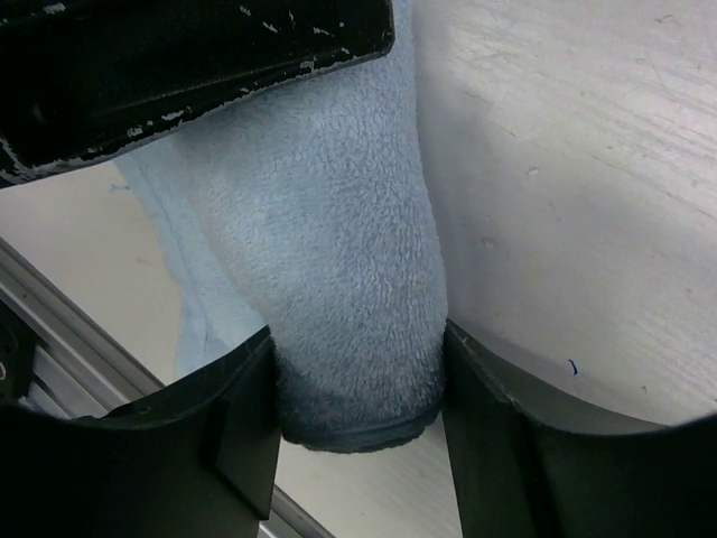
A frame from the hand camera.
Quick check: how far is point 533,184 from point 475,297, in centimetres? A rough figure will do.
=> Close to 4 centimeters.
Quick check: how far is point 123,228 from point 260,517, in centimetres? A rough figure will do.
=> Close to 17 centimeters.
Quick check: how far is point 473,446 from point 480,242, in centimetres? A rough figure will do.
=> Close to 7 centimeters.
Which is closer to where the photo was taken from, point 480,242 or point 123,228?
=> Point 480,242, by the look of it.
